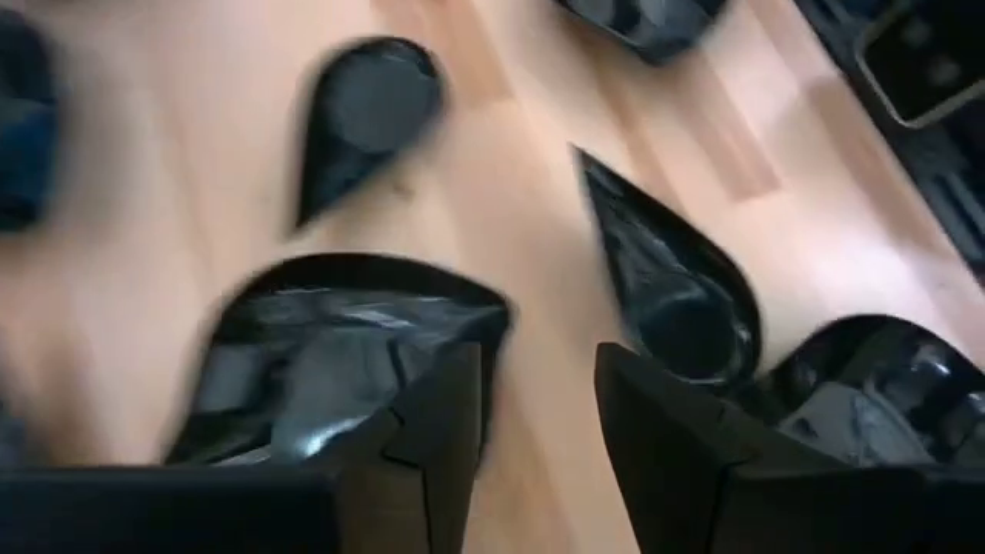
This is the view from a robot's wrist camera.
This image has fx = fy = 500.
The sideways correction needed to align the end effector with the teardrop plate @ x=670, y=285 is 2 inches right.
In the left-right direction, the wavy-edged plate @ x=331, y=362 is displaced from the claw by 2 inches left.
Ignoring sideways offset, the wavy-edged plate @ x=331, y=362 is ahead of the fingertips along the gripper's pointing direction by 1 inch.
